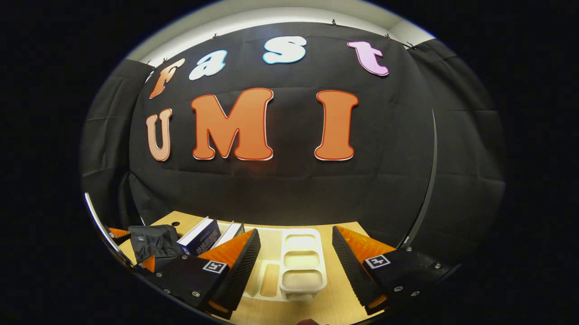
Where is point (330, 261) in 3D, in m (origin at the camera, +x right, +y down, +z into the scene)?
(0.142, 0.380, 0.394)

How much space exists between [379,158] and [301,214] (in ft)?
1.471

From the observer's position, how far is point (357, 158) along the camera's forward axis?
1.762 feet

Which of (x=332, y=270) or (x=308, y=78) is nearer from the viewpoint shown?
(x=332, y=270)

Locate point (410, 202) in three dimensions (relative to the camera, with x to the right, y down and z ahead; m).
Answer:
(0.688, 0.235, 0.587)

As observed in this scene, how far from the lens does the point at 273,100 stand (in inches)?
18.44

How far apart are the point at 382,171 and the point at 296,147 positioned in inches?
15.98

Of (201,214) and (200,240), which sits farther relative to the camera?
(201,214)

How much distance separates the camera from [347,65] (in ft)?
1.392

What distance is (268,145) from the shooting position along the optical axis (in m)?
0.518

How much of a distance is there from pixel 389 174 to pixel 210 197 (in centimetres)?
85.2

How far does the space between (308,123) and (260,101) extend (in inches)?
7.72

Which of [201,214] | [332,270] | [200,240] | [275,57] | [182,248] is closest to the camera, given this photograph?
[182,248]

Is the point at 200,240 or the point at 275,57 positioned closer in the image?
the point at 200,240

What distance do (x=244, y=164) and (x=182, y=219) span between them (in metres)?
0.561

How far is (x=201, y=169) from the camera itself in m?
0.561

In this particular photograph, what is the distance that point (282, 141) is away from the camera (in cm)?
51.5

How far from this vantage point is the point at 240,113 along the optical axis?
0.477 m

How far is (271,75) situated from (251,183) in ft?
1.624

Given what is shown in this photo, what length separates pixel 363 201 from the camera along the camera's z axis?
1.981 ft

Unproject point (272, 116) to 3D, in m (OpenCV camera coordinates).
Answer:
(-0.060, -0.202, 0.484)

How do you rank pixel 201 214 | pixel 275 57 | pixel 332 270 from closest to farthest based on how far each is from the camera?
pixel 332 270, pixel 275 57, pixel 201 214

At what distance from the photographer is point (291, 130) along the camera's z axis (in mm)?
501
